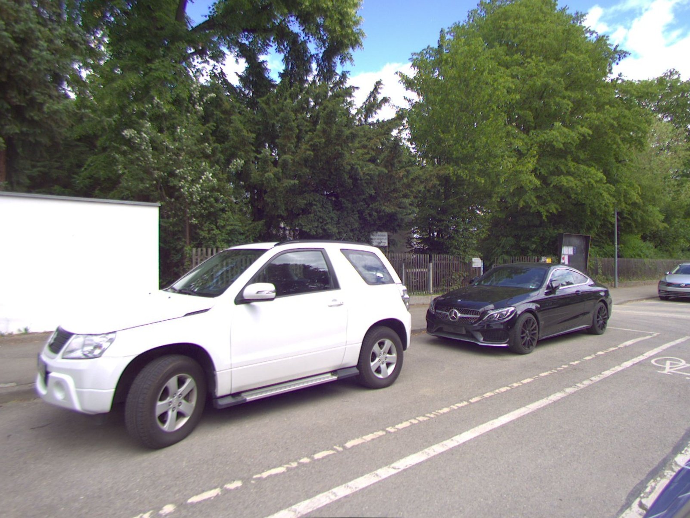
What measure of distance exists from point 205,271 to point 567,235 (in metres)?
17.1

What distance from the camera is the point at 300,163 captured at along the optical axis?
9.56 meters

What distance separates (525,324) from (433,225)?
6.40 metres

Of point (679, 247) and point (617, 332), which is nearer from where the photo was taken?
point (617, 332)

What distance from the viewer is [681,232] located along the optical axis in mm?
27993

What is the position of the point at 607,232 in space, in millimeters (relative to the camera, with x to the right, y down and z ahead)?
(13280, -1324, 21425)

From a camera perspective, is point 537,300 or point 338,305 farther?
point 537,300

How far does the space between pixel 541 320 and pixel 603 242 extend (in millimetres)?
17457

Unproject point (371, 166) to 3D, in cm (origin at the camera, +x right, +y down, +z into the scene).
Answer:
(62, -210, 1011)

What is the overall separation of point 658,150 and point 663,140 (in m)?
1.79

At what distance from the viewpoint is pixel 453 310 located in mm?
7027

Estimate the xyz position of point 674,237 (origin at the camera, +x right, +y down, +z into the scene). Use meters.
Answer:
(21.78, -1.38, 27.89)

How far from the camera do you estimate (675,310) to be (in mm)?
12214

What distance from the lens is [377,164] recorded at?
36.5 feet

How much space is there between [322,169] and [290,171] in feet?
2.49

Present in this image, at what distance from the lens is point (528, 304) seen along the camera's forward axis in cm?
677

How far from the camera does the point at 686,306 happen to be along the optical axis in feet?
43.5

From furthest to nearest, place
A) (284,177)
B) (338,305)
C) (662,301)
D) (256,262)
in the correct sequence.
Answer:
1. (662,301)
2. (284,177)
3. (338,305)
4. (256,262)

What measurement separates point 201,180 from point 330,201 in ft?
9.78

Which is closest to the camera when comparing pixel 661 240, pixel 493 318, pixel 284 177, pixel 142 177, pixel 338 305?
pixel 338 305

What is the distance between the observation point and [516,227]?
18.7 m

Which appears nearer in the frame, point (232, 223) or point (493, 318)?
point (493, 318)

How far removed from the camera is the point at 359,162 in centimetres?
1007
